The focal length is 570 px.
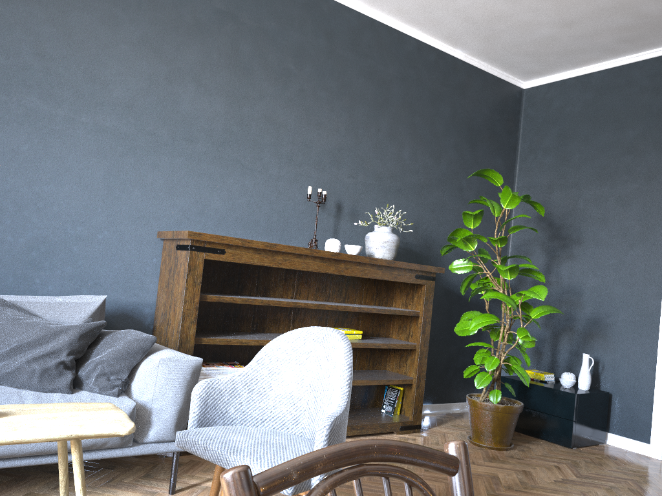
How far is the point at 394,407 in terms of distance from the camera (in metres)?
4.05

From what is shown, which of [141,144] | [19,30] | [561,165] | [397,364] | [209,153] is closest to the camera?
[19,30]

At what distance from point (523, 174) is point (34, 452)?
444cm

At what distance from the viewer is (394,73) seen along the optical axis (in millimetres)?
4354

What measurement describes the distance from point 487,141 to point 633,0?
1.58m

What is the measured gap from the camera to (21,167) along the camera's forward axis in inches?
114

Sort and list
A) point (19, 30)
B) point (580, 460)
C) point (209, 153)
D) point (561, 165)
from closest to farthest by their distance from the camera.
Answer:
1. point (19, 30)
2. point (209, 153)
3. point (580, 460)
4. point (561, 165)

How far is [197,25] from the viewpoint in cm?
342

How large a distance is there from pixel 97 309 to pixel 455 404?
3.15m

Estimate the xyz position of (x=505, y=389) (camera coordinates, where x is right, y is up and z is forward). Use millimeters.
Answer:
(1361, -1037, 4477)

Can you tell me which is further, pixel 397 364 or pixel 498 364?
pixel 397 364

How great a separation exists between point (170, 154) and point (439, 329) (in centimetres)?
259

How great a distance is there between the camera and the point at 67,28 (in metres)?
3.00

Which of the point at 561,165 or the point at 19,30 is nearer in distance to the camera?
the point at 19,30

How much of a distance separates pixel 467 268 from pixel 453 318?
726mm

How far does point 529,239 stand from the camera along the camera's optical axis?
200 inches

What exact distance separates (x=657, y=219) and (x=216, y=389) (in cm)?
358

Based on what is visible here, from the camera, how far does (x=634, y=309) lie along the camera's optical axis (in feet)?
14.0

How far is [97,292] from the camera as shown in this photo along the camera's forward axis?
10.3 feet

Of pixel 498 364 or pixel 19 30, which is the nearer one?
pixel 19 30

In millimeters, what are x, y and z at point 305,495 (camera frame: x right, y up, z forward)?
(-25, -236, 567)

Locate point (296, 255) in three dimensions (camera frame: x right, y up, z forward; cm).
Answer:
(-20, 1, 337)

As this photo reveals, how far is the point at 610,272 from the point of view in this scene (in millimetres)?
4447
